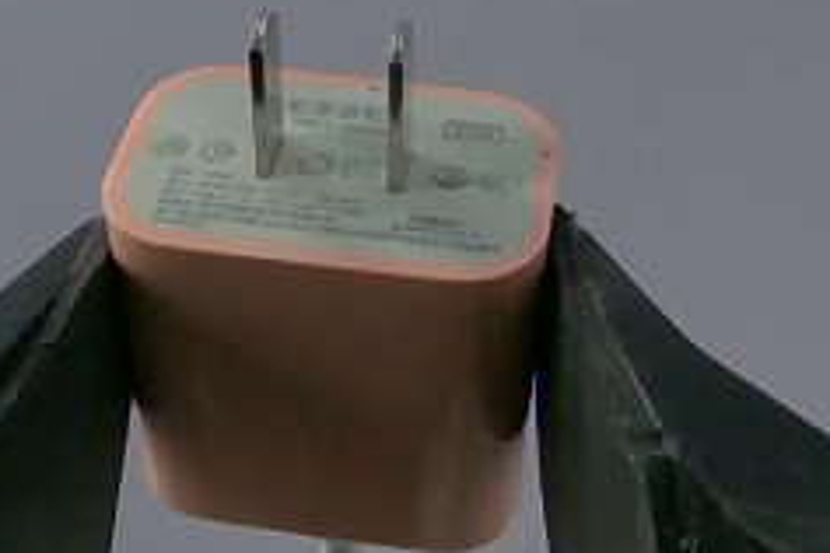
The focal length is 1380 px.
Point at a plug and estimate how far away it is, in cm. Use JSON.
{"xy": [327, 232], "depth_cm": 12.3}
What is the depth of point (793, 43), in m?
0.530
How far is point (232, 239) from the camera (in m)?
0.122
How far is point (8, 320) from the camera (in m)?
0.112
